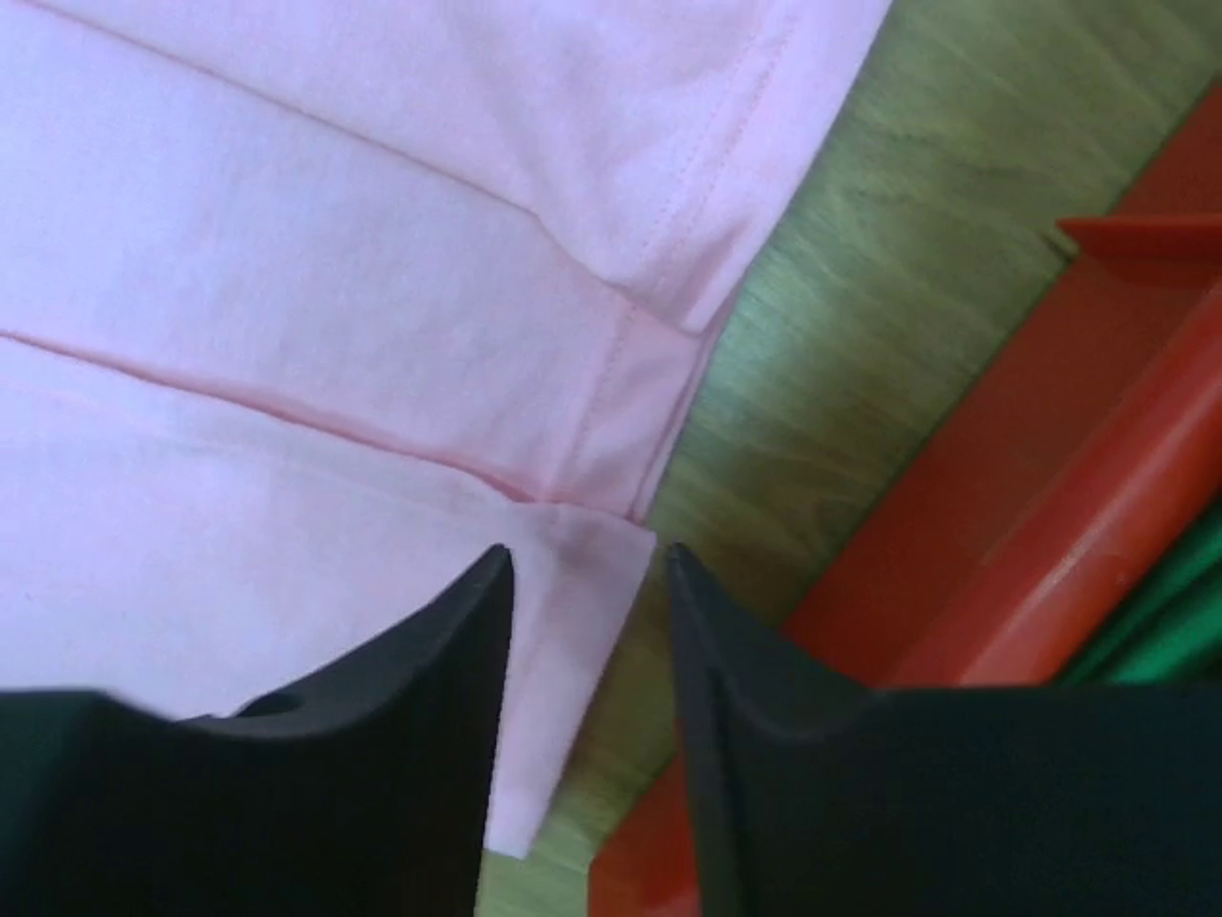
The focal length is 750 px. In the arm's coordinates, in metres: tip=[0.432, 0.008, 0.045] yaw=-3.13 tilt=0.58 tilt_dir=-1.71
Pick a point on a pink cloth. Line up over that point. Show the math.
Pink cloth: pixel (367, 277)
Spot straight below the gripper: (577, 508)
Error right in the picture ~ -0.043 m
Error up in the picture ~ 0.054 m
Picture right, in the arm's axes = (cos(yaw), sin(yaw)) = (cos(-3.13), sin(-3.13)) = (-1.000, -0.012)
Picture up, in the arm's axes = (-sin(yaw), cos(yaw)) = (0.012, -1.000)
Move = error right * picture right + error up * picture up = -0.043 * (-1.000, -0.012) + 0.054 * (0.012, -1.000) = (0.044, -0.053) m
Goal = tip + move = (0.432, 0.008) + (0.044, -0.053) = (0.476, -0.045) m
Distance to move = sqrt(0.044**2 + (-0.053)**2) = 0.069 m
Lined up to begin with (within 0.02 m)? 0.069 >= 0.02, so no
